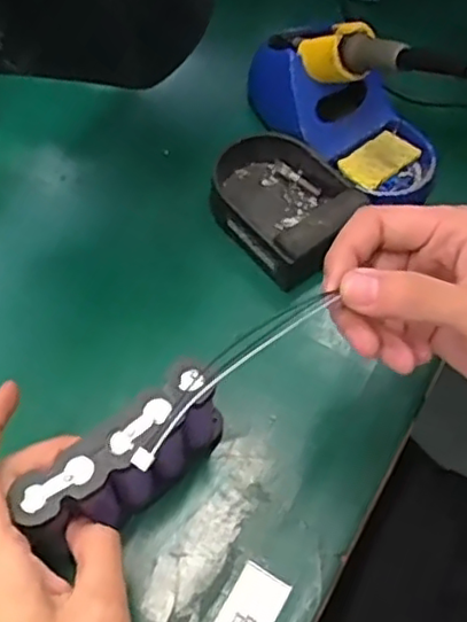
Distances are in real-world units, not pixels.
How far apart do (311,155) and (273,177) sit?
32mm

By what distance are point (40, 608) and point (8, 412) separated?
8.8cm

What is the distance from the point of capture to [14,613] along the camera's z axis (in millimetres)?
287

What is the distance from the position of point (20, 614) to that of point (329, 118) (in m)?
0.374

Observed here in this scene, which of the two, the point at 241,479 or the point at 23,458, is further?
the point at 241,479

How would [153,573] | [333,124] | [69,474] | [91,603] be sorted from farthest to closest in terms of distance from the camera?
[333,124]
[153,573]
[69,474]
[91,603]

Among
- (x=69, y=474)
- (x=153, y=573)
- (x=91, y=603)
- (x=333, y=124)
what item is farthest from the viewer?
(x=333, y=124)

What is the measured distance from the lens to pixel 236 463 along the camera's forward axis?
414 millimetres

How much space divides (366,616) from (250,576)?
12.6cm

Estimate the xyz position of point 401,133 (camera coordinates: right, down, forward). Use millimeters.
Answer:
(124, -131, 535)

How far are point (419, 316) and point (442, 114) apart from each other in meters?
0.282

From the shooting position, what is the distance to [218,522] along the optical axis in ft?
1.306

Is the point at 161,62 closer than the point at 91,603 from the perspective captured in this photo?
No

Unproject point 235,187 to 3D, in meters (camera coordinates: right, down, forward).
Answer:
(0.002, -0.085, 0.500)

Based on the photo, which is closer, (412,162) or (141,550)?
(141,550)

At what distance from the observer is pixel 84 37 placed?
396mm

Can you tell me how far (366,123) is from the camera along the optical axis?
1.747ft

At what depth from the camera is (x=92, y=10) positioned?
0.369 meters

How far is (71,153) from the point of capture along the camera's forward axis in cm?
54.7

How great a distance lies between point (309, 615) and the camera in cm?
37.5

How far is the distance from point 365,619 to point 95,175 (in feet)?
1.184

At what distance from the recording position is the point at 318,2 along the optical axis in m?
0.686

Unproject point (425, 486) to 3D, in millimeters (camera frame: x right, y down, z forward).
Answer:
(141, 128, 543)
